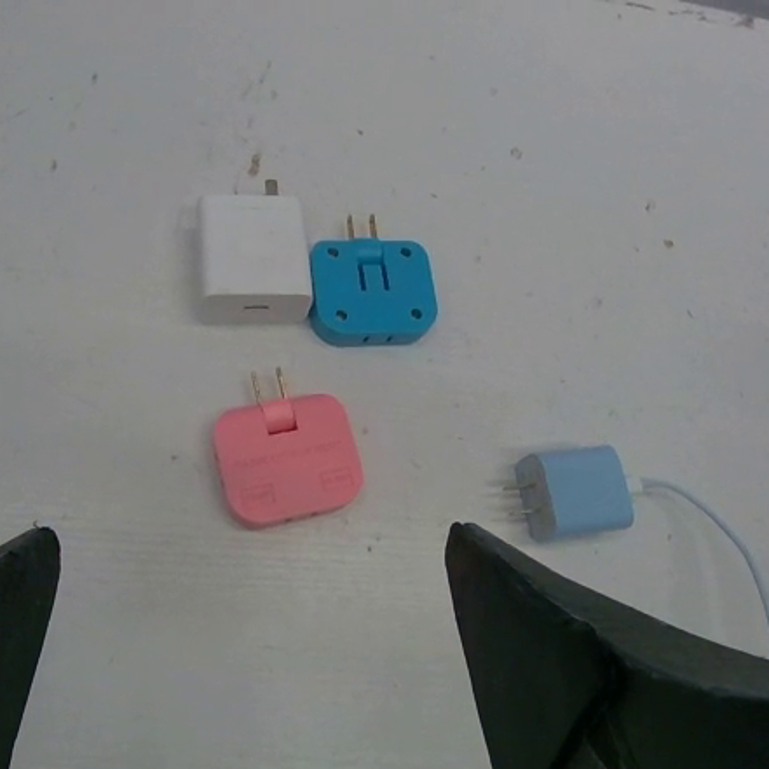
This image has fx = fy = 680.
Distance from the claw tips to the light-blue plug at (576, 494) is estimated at 22.4 cm.
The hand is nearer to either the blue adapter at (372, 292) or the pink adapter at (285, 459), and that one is the pink adapter.
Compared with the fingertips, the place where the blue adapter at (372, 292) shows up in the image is higher.
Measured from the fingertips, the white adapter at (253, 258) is 20.4 cm away.
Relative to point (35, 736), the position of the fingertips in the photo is higher.
